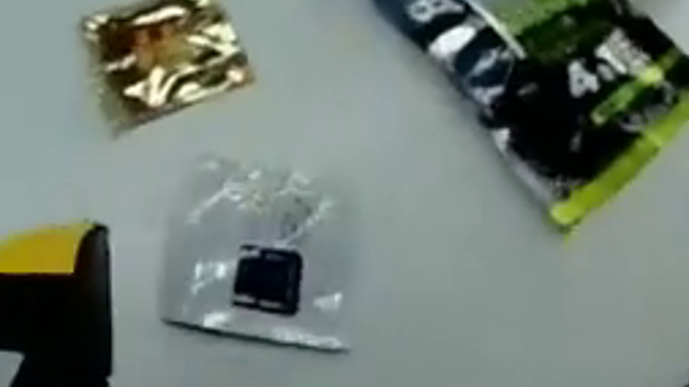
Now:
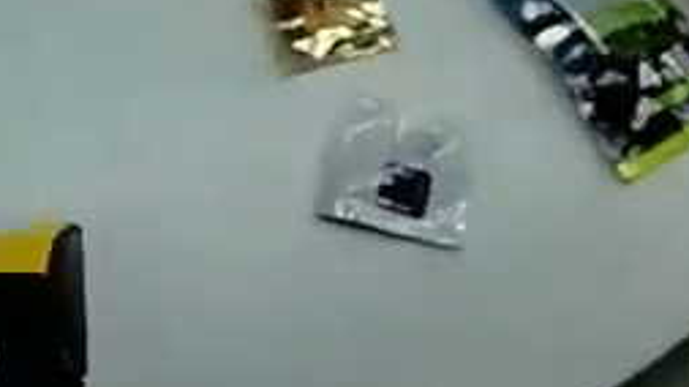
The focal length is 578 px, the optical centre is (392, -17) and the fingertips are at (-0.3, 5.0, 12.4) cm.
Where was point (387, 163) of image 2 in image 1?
[243, 246]
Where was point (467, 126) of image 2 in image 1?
[348, 177]
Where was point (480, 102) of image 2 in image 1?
[365, 139]
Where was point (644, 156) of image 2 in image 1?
[584, 190]
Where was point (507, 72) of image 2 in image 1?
[398, 94]
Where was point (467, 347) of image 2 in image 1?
out of view
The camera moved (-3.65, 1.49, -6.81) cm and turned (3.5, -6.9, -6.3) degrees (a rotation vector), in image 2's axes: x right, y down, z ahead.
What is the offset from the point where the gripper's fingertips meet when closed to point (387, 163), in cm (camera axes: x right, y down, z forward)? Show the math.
In image 1: (243, 246)
Lens distortion: too large to triangulate
Depth by eye ≈ 24.5 cm
Right of the camera ≈ -0.2 cm
Down from the camera ≈ 7.9 cm
Offset = (right, down, depth) - fingertips = (-0.2, 7.9, 24.5) - (-0.3, 5.0, 12.4) = (0.1, 2.9, 12.1) cm
Between the fingers? no
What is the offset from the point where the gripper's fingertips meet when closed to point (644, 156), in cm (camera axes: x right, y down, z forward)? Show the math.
In image 1: (584, 190)
Lens distortion: large, but it has little effect on this depth
With the camera's turn undone = (584, 190) rotated by (-3.5, 6.9, 6.3) degrees = (643, 267)
Parallax in y = 267 - 156 = 111 px
Pixels from centre = 267 - (-17) = 284 px
Depth = (focal length × move down - pixels from centre × move ahead) / parallax = (578 × 1.49 - 284 × (-6.81)) / 111 = (861.22 - (-1934.04)) / 111 = 2795.26 / 111 = 25.2 cm
Right of the camera ≈ 12.1 cm
Down from the camera ≈ 8.3 cm
Offset = (right, down, depth) - fingertips = (12.1, 8.3, 25.2) - (-0.3, 5.0, 12.4) = (12.4, 3.3, 12.8) cm
Between the fingers? no
